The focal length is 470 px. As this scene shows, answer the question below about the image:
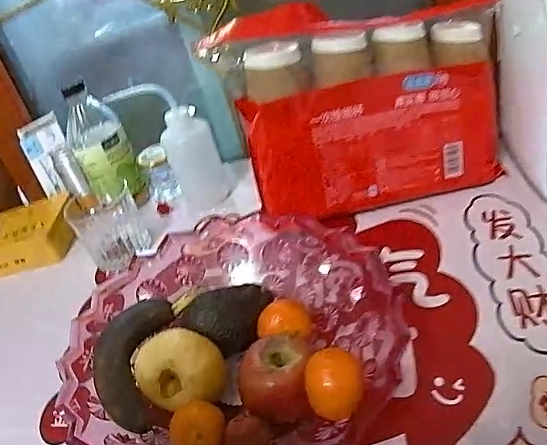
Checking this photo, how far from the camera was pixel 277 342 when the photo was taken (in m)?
0.320

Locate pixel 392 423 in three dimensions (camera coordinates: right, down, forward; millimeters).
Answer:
(91, 145, 317)

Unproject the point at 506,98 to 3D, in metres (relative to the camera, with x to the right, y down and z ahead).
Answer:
(0.277, -0.165, 0.505)

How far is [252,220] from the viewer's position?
435mm

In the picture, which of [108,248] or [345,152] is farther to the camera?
[108,248]

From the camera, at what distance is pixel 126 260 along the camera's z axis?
53.7 cm

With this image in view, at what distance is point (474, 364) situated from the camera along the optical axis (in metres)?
0.343

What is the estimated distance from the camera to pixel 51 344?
0.460 m

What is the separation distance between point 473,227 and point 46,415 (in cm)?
47.7

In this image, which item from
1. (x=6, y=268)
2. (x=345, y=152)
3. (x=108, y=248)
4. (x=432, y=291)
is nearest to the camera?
(x=432, y=291)

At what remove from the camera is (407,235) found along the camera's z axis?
18.87 inches

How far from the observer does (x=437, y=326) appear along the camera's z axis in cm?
37.9

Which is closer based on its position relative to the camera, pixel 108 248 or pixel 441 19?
pixel 441 19

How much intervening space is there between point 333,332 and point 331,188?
0.171m

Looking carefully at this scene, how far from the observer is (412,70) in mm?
438

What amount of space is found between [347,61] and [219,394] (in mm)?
327

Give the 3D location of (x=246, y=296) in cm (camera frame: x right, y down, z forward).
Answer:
(-2.2, 6.2, 38.5)

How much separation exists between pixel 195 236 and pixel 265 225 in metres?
0.068

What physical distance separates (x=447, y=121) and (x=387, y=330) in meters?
0.267

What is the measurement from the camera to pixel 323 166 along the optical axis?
0.476 meters

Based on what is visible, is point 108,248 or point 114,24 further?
point 114,24

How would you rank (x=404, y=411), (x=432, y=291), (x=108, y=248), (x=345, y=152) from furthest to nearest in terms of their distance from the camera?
(x=108, y=248) > (x=345, y=152) > (x=432, y=291) > (x=404, y=411)

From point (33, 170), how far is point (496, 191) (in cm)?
64.1
